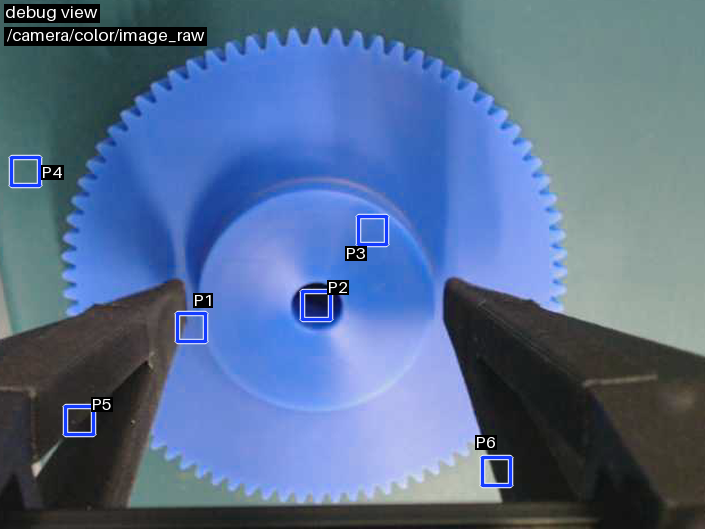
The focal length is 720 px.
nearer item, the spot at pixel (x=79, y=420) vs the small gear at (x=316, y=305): the spot at pixel (x=79, y=420)
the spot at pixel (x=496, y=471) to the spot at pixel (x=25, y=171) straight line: 13.4 cm
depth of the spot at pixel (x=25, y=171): 18.2 cm
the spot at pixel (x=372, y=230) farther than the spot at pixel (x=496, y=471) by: 3.2 cm
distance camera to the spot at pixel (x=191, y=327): 17.4 cm
